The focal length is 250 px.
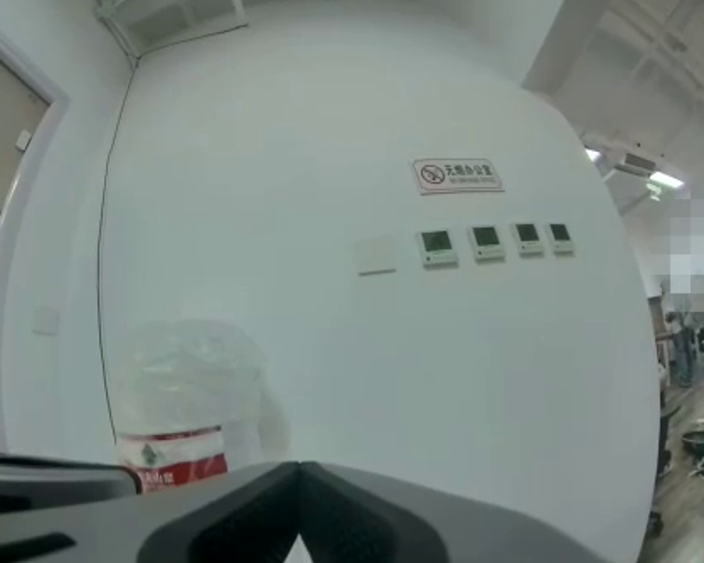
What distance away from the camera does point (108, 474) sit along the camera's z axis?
60 millimetres

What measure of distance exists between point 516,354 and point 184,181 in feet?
3.41

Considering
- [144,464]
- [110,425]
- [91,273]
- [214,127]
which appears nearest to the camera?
[144,464]

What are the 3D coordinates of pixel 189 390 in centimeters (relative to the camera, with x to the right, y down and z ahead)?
(-21.5, 14.0, 27.0)

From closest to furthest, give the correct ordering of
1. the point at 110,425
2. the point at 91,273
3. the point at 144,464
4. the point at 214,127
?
1. the point at 144,464
2. the point at 110,425
3. the point at 91,273
4. the point at 214,127

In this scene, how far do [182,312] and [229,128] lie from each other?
642 mm

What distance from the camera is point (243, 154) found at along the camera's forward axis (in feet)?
2.37

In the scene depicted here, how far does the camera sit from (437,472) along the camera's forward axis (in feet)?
1.51

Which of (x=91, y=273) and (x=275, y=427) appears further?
(x=91, y=273)

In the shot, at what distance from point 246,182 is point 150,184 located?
375 mm

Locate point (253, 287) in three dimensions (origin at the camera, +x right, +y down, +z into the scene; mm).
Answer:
(-234, 9, 580)

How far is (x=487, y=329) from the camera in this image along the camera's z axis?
573 millimetres

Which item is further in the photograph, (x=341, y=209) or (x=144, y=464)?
(x=341, y=209)

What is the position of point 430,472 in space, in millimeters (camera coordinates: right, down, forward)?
(192, 403, 460)

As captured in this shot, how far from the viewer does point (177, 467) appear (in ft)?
0.74

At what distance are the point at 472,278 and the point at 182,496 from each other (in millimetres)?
661

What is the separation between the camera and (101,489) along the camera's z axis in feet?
0.17

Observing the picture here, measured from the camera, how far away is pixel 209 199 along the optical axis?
66.5 centimetres

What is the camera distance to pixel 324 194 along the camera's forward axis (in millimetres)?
670

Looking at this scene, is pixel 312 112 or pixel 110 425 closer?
pixel 110 425

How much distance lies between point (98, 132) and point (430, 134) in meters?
1.49

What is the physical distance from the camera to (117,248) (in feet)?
2.01

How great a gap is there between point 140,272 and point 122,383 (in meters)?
0.47
